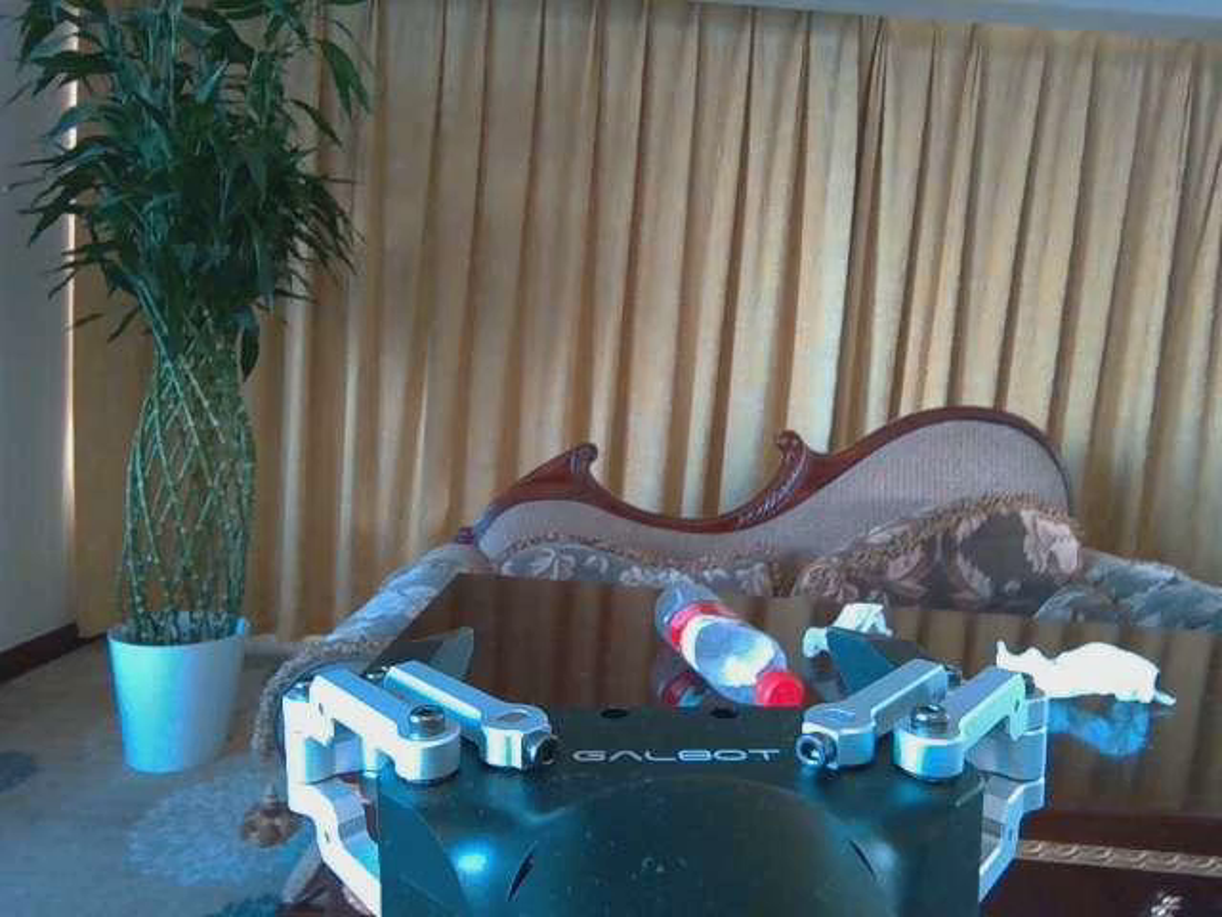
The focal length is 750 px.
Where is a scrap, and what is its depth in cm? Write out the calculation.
Location: (1089, 671)
Endpoints: (1084, 695), (1088, 642)
Size in pixels = sqrt((1088 - 1084)^2 + (695 - 642)^2) = 53 px
Real size ≈ 4.8 cm
Distance from the camera = focal length * real size / size in pixels = 750 * 4.8 / 53 = 67.9 cm
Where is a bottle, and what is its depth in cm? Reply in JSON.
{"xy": [724, 650], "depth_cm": 59.9}
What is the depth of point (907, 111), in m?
2.53
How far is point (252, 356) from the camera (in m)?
2.14
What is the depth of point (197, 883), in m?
1.52
